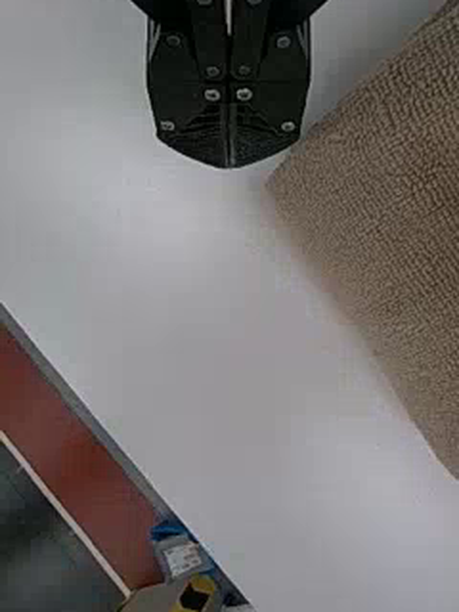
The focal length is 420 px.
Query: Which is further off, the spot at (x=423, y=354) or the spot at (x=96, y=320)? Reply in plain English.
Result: Depth comparison of the spot at (x=423, y=354) and the spot at (x=96, y=320): the farther is the spot at (x=96, y=320).
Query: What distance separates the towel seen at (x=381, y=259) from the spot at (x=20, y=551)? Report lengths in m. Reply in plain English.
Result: A straight line from the towel seen at (x=381, y=259) to the spot at (x=20, y=551) would be 3.824 m long.
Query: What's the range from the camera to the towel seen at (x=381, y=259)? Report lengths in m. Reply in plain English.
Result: In camera coordinates, the towel seen at (x=381, y=259) has a depth of 0.171 m.
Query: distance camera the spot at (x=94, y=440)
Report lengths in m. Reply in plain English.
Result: Looking through the camera, the spot at (x=94, y=440) is about 2.007 m away.
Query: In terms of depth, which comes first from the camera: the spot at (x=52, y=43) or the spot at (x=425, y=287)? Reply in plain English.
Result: In the comparison between the spot at (x=52, y=43) and the spot at (x=425, y=287), the closer to the camera is the spot at (x=425, y=287).
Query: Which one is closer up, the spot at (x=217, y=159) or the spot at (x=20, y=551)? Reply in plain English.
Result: The nearer to the camera, of the spot at (x=217, y=159) and the spot at (x=20, y=551), is the spot at (x=217, y=159).
